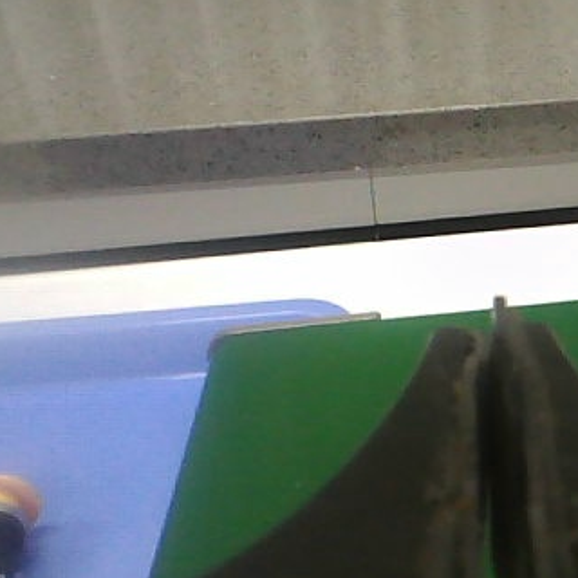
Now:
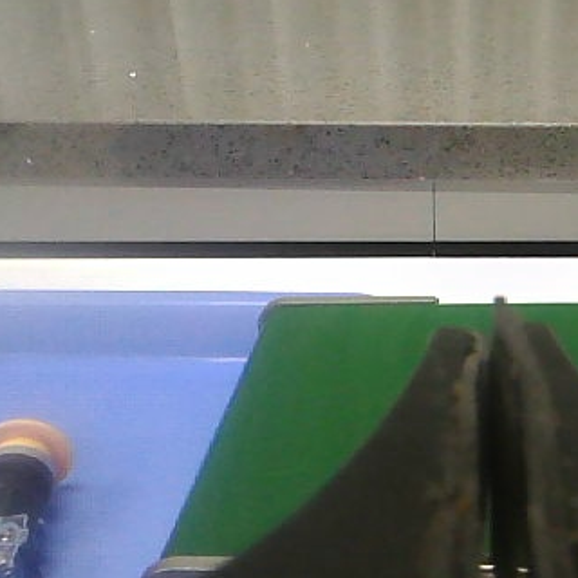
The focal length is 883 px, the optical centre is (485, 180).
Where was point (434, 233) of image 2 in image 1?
[375, 216]
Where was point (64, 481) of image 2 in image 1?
[34, 526]
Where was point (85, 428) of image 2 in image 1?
[50, 464]
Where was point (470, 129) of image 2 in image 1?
[400, 117]
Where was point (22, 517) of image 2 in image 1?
out of view
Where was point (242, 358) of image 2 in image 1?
[197, 379]
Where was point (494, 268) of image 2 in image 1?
[435, 248]
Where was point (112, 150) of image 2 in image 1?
[41, 167]
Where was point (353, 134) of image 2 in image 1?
[283, 132]
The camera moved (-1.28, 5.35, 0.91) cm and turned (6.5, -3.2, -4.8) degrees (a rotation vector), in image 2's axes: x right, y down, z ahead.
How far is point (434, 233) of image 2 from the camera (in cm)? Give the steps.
Match in image 1: (375, 216)
Lens distortion: small
Corrected for the turn = (375, 216) rotated by (-6.5, 3.2, 4.8) degrees = (417, 309)
Disparity in y = 309 − 233 = 76 px
Pixels from centre = 309 − 180 = 129 px
Depth = (focal length × move down − pixels from centre × move ahead) / disparity = (883 × 5.35 − 129 × 0.91) / 76 = (4724.05 − 117.39) / 76 = 4606.66 / 76 = 60.6 cm
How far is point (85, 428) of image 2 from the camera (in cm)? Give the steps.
Match in image 1: (50, 464)
Lens distortion: small
Corrected for the turn = (50, 464) rotated by (-6.5, 3.2, 4.8) degrees = (67, 533)
Disparity in y = 533 − 428 = 105 px
Pixels from centre = 533 − 180 = 353 px
Depth = (focal length × move down − pixels from centre × move ahead) / disparity = (883 × 5.35 − 353 × 0.91) / 105 = (4724.05 − 321.23) / 105 = 4402.82 / 105 = 41.9 cm
